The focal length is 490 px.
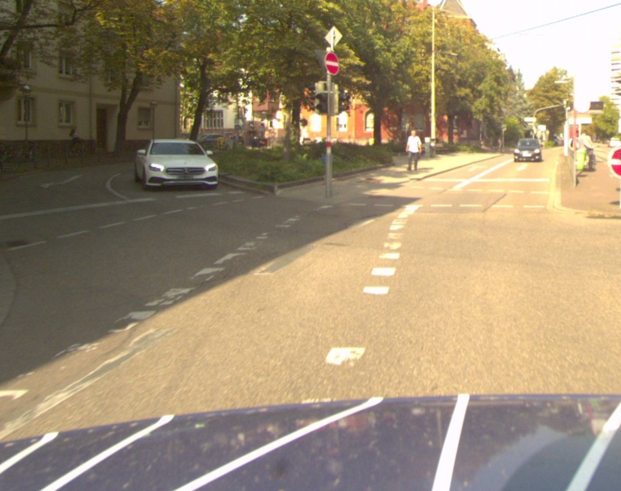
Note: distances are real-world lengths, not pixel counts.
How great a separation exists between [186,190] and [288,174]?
2776 mm

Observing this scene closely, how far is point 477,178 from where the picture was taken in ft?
59.4

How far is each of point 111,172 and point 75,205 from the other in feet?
36.2

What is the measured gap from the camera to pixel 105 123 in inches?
1556

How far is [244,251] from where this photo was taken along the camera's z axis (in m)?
8.05

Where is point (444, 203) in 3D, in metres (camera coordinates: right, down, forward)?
(3.34, -0.96, 12.07)

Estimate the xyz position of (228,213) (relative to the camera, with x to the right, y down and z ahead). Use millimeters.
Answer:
(-1588, -750, 11908)

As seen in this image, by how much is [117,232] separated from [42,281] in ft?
9.51

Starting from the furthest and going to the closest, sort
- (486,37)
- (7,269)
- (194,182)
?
(486,37) → (194,182) → (7,269)

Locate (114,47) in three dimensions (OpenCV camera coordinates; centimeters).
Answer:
(-1137, -1223, 3341)

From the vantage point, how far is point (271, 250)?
797 centimetres

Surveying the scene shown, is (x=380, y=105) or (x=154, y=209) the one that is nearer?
(x=154, y=209)

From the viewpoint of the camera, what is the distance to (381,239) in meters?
8.18

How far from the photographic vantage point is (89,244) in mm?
9427

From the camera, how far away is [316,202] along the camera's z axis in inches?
530

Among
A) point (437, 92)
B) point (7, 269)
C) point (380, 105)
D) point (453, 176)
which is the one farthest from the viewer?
point (437, 92)

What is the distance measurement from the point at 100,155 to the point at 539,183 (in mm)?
29698

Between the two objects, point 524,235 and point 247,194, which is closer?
point 524,235

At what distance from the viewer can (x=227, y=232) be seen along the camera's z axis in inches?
379

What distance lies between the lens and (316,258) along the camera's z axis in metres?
7.26

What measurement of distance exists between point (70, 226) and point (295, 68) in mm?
12455

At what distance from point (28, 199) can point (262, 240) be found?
30.7ft

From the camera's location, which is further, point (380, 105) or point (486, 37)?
point (486, 37)
